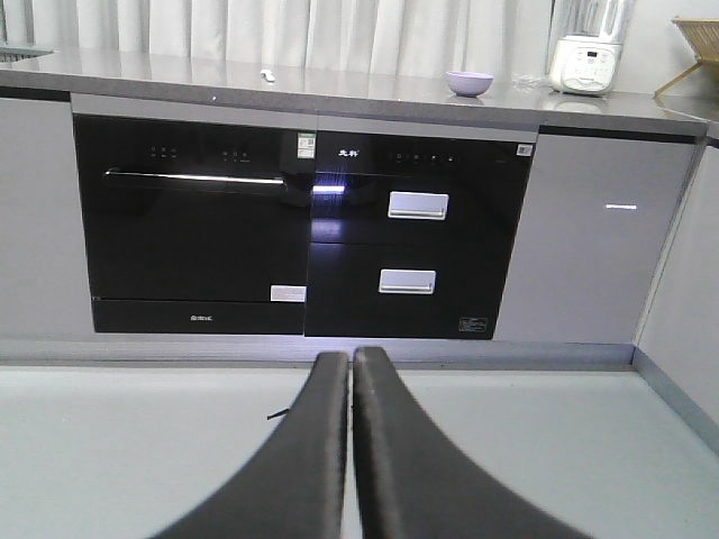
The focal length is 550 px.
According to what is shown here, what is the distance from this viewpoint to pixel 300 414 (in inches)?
3.56

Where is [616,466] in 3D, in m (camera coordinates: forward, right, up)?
(1.432, 0.686, -0.560)

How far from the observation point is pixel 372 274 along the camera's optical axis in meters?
1.610

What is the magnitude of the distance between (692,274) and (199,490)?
1.390 m

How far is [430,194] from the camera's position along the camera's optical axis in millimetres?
1528

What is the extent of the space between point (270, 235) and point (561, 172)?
0.813 m

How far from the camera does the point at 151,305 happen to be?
1569 millimetres

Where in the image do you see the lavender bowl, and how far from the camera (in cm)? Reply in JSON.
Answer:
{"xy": [471, 82], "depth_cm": 152.3}

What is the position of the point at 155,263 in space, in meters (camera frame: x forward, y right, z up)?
(1.515, -0.515, -0.046)

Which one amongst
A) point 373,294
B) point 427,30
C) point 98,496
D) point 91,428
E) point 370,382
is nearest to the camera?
point 370,382

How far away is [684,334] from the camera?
5.148 ft

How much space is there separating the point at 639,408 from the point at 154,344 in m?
1.435

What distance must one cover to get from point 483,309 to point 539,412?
1.075 feet

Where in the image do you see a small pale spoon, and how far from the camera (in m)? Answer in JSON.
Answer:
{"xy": [267, 76], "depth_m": 1.553}

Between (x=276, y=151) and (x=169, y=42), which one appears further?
(x=169, y=42)

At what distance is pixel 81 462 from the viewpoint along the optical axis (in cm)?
129.0

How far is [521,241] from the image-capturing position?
1.611 meters

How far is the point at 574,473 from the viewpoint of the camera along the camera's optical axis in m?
1.397
